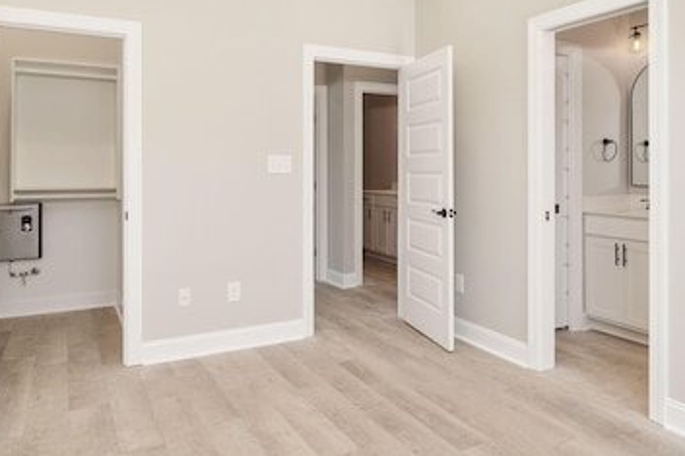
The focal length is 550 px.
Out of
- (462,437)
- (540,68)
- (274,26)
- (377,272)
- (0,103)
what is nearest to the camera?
(462,437)

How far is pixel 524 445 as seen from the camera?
8.09 ft

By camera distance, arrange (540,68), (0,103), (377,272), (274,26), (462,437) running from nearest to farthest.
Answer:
(462,437) < (540,68) < (274,26) < (0,103) < (377,272)

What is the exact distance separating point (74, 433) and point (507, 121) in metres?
2.88

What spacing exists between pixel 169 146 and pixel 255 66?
2.59 feet

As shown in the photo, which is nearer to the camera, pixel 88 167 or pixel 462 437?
pixel 462 437

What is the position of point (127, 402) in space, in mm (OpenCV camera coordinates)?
(-1101, 886, 3026)

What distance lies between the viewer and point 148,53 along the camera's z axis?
341cm

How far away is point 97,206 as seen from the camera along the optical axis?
485cm

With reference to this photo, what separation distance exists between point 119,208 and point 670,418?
4172 millimetres

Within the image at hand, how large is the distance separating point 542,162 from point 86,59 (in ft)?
12.1

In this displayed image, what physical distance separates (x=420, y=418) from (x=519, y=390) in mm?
653

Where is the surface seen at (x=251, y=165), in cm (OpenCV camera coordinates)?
(-61, -44, 377)

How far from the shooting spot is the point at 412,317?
4190 mm

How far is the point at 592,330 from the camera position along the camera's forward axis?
406cm

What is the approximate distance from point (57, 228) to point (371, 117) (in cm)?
463

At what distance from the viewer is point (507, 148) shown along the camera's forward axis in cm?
343

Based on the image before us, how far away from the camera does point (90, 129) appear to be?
4.70m

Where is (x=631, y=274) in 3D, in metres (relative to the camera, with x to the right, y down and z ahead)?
(1.99, 0.31, 3.66)

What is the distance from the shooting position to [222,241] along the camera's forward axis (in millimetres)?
3738

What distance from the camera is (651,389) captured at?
2.63 metres

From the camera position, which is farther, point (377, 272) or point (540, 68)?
point (377, 272)

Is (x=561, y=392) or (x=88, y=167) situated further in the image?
(x=88, y=167)
